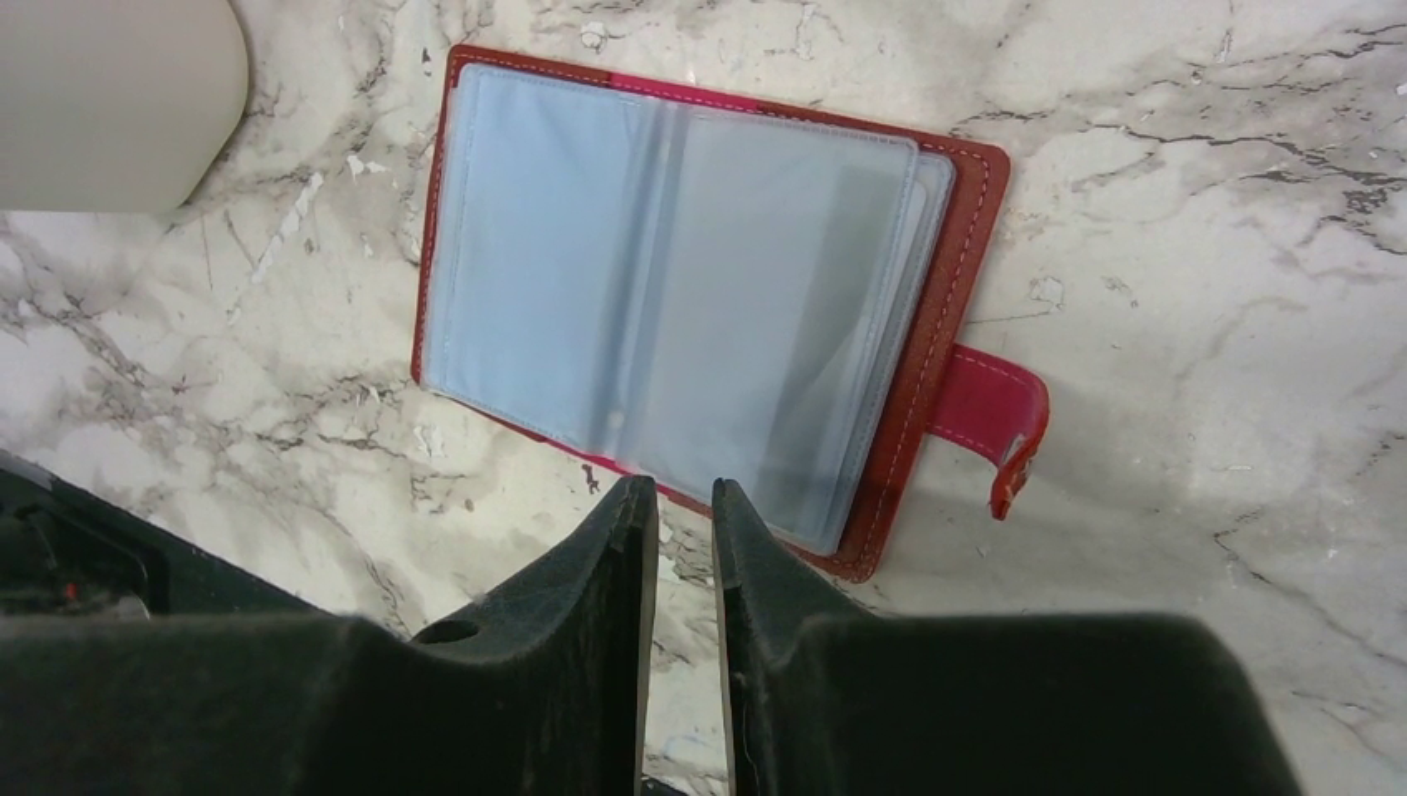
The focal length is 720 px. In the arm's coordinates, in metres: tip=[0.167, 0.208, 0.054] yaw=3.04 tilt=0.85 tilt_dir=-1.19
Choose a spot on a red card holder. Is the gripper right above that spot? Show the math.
Red card holder: pixel (964, 398)
Spot straight below the gripper: (751, 460)
Error right in the image: about 0.049 m
Error up in the image: about 0.018 m
Image right, in the arm's axes = (cos(yaw), sin(yaw)) = (cos(3.04), sin(3.04)) = (-0.995, 0.101)
Image up, in the arm's axes = (-sin(yaw), cos(yaw)) = (-0.101, -0.995)
Move = error right * image right + error up * image up = 0.049 * (-0.995, 0.101) + 0.018 * (-0.101, -0.995) = (-0.051, -0.013) m
Goal = tip + move = (0.167, 0.208) + (-0.051, -0.013) = (0.116, 0.195) m
Length of the move = sqrt((-0.051)^2 + (-0.013)^2) = 0.053 m
Lined up (within 0.02 m)? 0.053 >= 0.02, so no
